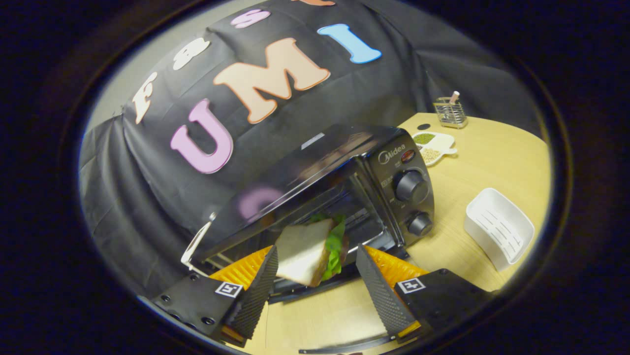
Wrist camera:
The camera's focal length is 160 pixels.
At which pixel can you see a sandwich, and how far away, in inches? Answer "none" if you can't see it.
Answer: x=310, y=251, 6.8 in
